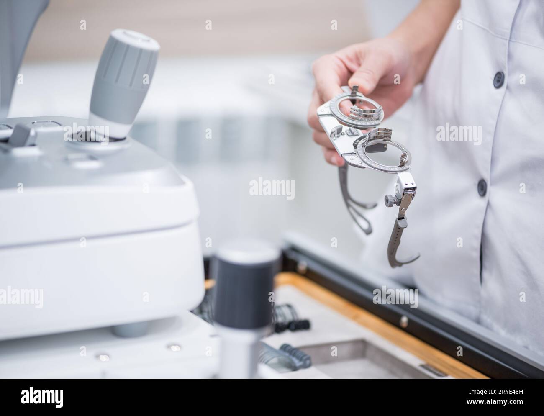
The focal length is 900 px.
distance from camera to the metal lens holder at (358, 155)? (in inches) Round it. 31 in
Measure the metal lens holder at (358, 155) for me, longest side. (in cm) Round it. 17 cm
